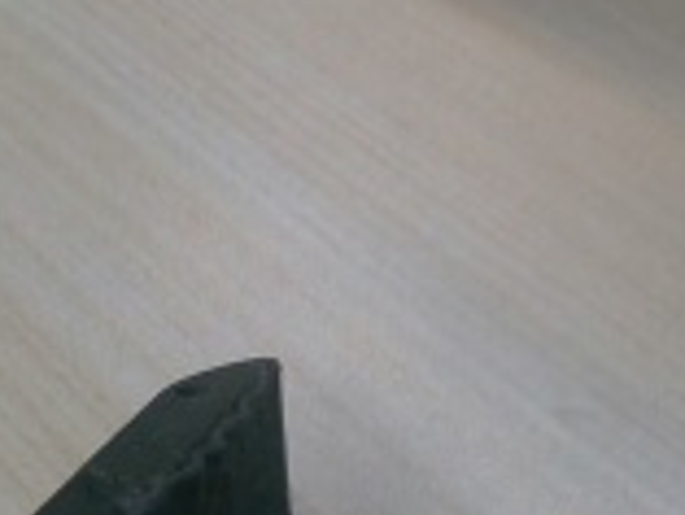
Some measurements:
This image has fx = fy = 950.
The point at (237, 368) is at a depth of 9.1 centimeters.
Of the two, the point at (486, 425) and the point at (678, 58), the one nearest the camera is the point at (486, 425).
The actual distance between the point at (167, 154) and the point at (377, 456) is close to 6.0 centimeters.
